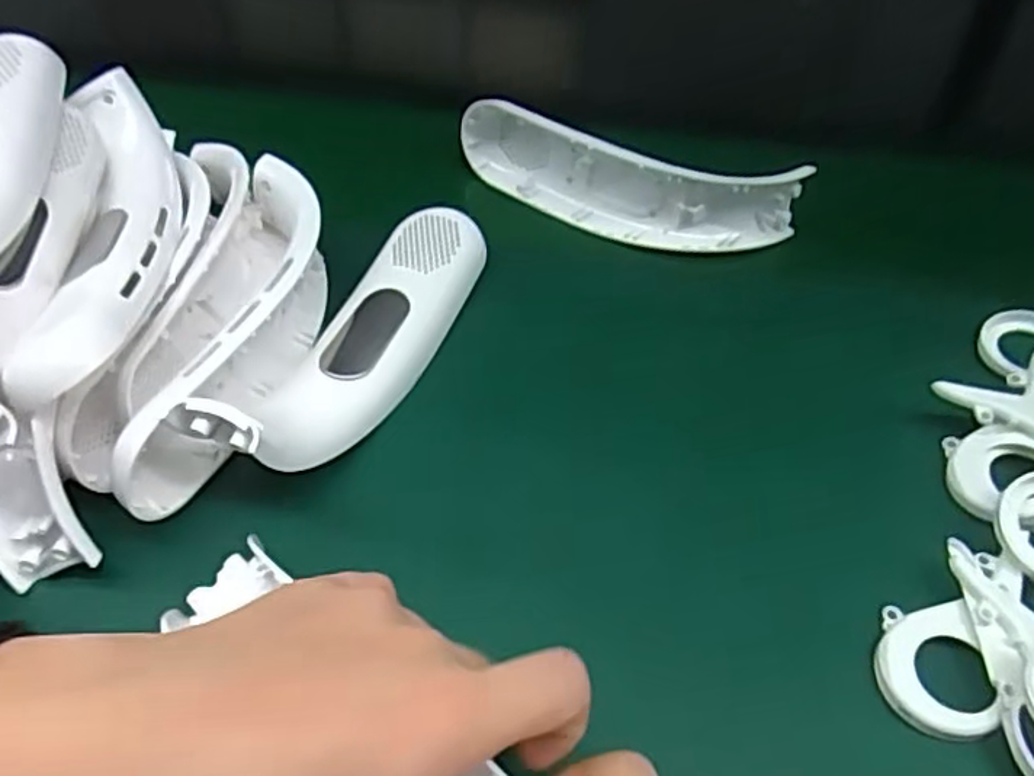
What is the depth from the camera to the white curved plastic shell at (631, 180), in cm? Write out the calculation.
Edges: (462, 151), (792, 220)
True size across the line of sight ≈ 18.8 cm
Apparent size = √((792 − 462)² + (220 − 151)²) = 337 px
Focal length ≈ 850 px
Distance from the camera = focal length × true size / apparent size = 850 × 18.8 / 337 = 47.4 cm
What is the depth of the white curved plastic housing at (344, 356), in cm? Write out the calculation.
Edges: (214, 441), (477, 225)
True size across the line of sight ≈ 15.6 cm
Apparent size = √((477 − 214)² + (441 − 225)²) = 340 px
Distance from the camera = focal length × true size / apparent size = 850 × 15.6 / 340 = 39.0 cm
